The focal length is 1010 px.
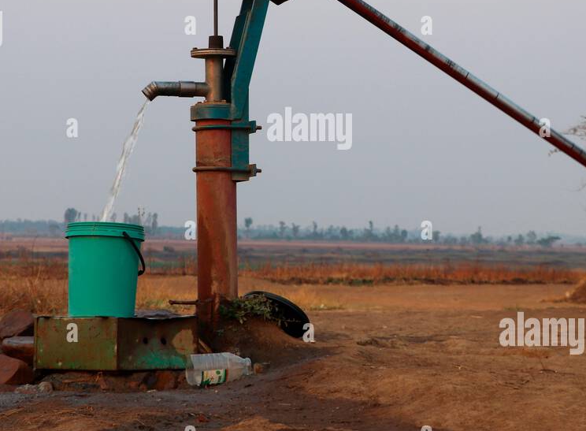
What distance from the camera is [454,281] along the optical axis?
31.7m

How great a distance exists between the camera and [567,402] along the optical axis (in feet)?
17.5

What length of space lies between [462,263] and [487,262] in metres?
2.65

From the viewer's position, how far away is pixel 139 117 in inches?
307

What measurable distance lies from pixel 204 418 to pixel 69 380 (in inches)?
71.5

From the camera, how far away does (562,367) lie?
6.56 m

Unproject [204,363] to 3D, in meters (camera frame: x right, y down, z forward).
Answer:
(-0.61, 1.03, 7.10)

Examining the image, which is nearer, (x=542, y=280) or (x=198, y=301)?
(x=198, y=301)

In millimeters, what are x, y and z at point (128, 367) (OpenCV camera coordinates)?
(-1109, 1025, 6926)

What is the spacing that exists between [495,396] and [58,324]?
121 inches

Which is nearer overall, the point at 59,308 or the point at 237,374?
the point at 237,374

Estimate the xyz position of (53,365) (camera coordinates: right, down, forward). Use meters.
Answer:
(-1.63, 1.02, 7.02)

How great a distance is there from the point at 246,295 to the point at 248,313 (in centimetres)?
35

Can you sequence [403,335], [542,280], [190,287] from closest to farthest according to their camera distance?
[403,335]
[190,287]
[542,280]

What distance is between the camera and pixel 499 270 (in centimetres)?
3693

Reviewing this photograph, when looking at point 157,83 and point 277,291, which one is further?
point 277,291

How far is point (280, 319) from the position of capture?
8.10 meters

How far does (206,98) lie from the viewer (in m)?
7.84

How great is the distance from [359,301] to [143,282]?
13.9 ft

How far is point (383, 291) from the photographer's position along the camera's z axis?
82.6 feet

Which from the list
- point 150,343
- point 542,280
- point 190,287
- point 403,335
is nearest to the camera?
point 150,343

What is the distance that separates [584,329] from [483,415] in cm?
559

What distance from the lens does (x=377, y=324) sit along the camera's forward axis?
1146cm
